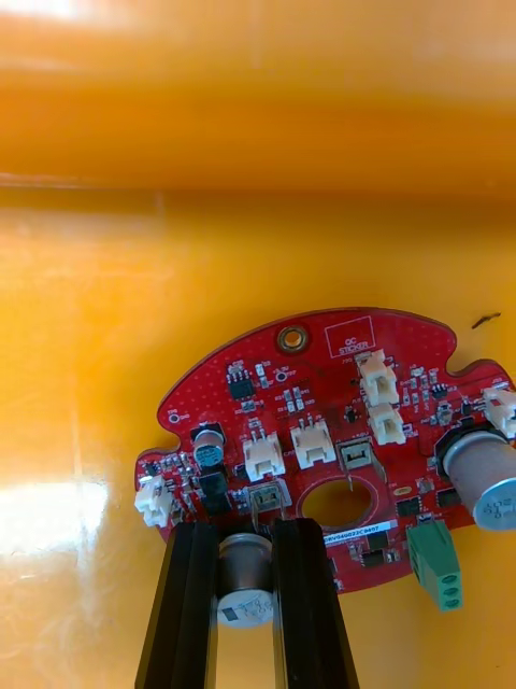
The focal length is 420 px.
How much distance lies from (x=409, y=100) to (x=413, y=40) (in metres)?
0.011

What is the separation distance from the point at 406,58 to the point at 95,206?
0.072m

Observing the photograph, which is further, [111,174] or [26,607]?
[26,607]

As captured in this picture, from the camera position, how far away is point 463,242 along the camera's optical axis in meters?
0.100

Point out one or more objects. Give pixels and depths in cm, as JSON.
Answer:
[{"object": "cylinder", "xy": [245, 577], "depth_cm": 9.1}, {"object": "red circuit board", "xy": [323, 378], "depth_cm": 9.8}]

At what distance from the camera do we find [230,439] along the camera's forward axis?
0.101m

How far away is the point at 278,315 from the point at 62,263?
0.049 meters

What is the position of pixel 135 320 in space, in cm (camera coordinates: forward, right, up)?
(9.7, -2.6, 0.3)

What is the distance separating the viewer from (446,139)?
93 millimetres

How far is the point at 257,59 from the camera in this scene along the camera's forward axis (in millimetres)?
85

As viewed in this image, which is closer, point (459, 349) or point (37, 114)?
point (37, 114)

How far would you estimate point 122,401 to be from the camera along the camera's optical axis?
0.102 metres

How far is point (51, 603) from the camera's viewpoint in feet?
0.387

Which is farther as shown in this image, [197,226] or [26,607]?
[26,607]

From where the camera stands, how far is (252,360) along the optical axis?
9.7 centimetres

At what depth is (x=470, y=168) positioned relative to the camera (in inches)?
3.74

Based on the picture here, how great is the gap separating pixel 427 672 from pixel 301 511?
89 mm

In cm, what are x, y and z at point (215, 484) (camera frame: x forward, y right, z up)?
(10.3, -0.8, -3.7)
